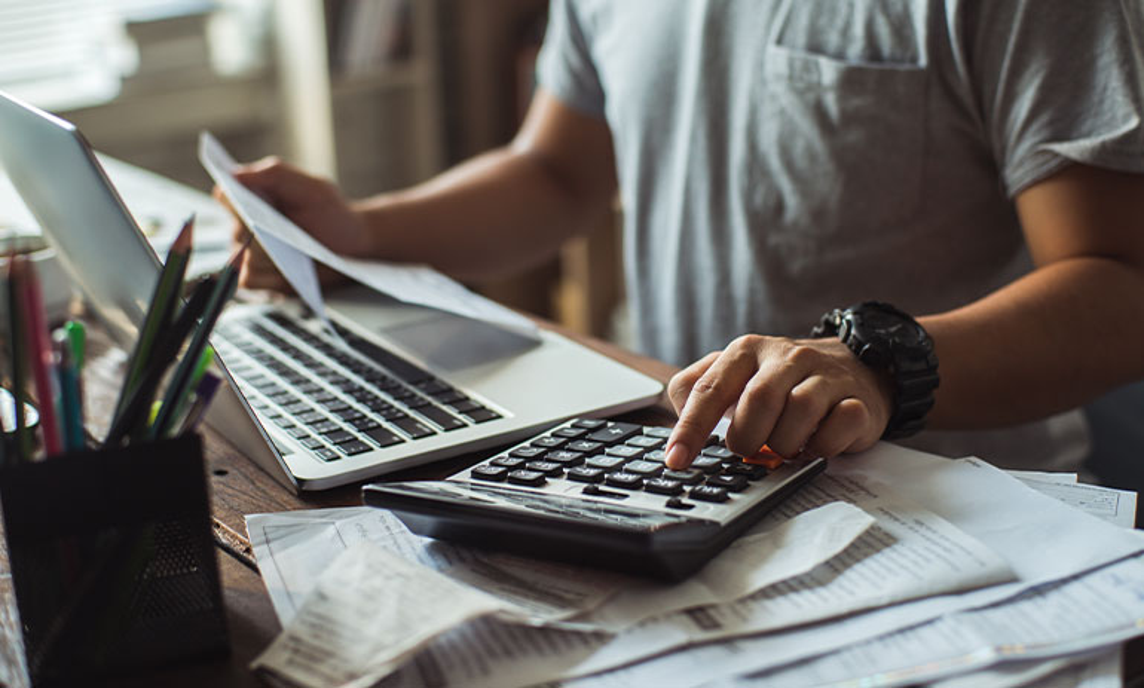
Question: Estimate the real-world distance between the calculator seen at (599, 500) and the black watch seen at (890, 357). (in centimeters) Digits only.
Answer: 18.9

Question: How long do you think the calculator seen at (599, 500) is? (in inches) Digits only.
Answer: 7.4

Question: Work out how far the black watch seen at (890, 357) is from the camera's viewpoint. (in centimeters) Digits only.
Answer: 86.3

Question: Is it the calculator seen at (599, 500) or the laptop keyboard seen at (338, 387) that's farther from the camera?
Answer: laptop keyboard

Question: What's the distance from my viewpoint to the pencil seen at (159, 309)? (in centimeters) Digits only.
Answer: 68.3

